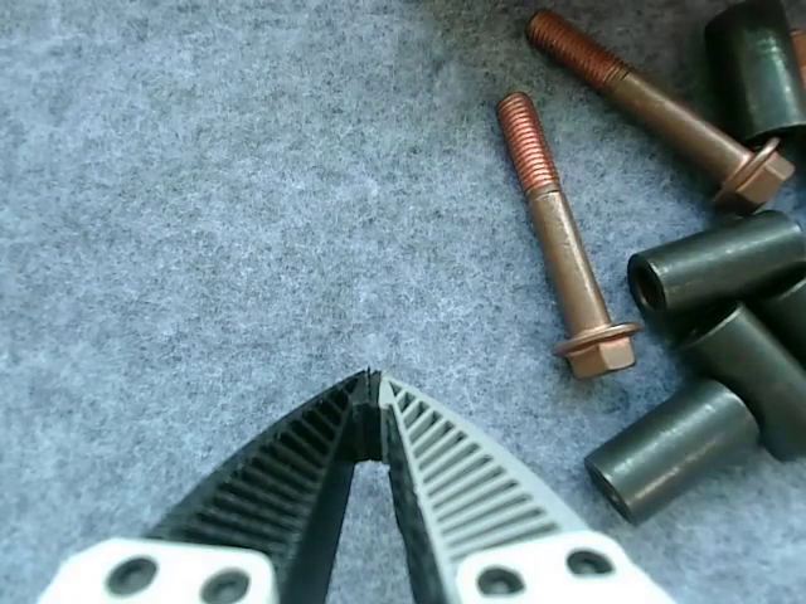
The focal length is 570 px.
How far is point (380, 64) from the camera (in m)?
0.14
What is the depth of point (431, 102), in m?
0.14
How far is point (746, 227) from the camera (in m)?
0.12
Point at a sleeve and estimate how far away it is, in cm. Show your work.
Location: (674, 448)
Edges: (606, 497), (742, 401)
Span in pixels = sqrt((742 - 606)^2 + (497 - 401)^2) = 166 px
Physical span: about 3.3 cm
Depth = focal length * physical span / span in pixels = 570 * 3.3 / 166 = 11.3 cm
